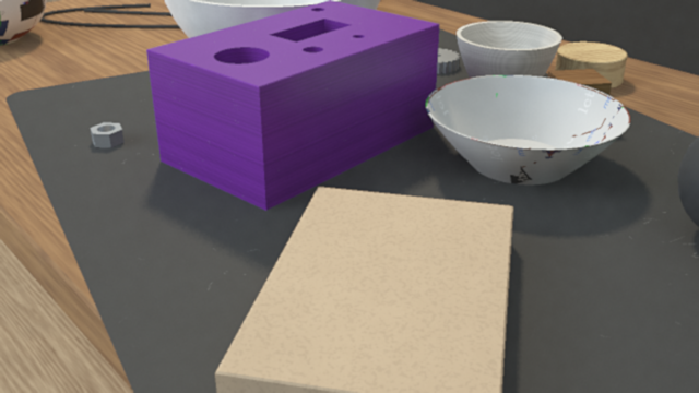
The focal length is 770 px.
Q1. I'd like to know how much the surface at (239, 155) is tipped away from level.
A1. Approx. 90 degrees.

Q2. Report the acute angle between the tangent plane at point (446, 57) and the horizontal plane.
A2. Approx. 2 degrees.

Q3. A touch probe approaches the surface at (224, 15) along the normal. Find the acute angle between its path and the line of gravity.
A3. Approx. 76 degrees.

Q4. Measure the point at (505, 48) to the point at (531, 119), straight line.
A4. Approx. 12.9 cm.

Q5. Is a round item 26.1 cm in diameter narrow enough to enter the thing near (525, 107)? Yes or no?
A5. No.

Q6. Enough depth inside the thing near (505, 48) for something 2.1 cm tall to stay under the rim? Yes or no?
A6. Yes.

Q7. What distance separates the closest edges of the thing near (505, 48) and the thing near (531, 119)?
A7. Approx. 3.8 cm.

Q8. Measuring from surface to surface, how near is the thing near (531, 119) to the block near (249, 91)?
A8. Approx. 1.4 cm.

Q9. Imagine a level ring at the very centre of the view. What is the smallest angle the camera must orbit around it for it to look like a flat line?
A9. Approx. 28 degrees.

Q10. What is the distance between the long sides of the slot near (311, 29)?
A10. Approx. 2.5 cm.

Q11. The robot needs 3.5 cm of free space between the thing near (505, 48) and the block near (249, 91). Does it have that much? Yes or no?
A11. Yes.

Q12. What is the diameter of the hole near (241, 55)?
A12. Approx. 3.3 cm.

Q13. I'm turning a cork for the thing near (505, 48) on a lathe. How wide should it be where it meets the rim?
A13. Approx. 7.4 cm.

